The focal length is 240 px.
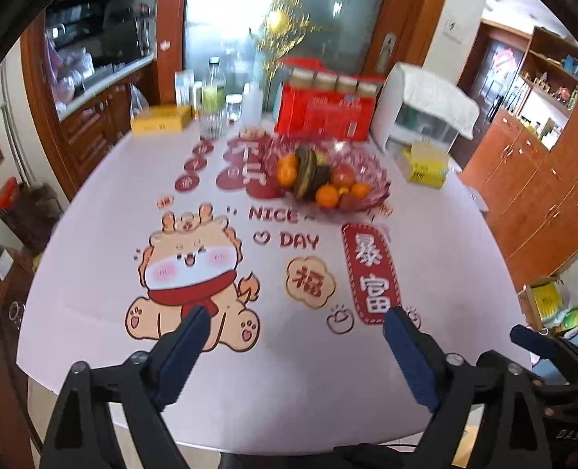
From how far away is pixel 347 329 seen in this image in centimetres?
33.4

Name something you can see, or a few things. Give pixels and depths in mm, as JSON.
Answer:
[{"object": "table", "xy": [452, 276], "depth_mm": 426}, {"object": "pink bowl", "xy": [373, 167], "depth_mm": 512}]

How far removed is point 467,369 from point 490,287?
0.563m

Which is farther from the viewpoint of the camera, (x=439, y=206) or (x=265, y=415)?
(x=439, y=206)

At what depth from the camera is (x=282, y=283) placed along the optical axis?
0.369 m

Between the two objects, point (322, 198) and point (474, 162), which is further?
point (474, 162)

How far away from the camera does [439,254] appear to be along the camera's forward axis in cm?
45.8

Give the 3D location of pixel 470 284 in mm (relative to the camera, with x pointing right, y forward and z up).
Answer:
(410, 420, -108)

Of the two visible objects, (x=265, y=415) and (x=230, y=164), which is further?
(x=230, y=164)

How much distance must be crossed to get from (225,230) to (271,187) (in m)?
0.146

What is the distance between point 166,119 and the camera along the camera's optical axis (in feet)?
1.910

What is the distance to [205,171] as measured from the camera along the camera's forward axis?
51.1 cm

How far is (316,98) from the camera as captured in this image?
0.563 meters

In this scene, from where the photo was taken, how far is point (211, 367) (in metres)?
0.273

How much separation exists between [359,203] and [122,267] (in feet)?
1.490

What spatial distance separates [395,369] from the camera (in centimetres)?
29.8

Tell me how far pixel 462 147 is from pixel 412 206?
2825 mm

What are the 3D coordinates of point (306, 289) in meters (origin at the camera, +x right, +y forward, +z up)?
(0.028, 0.368, -0.086)
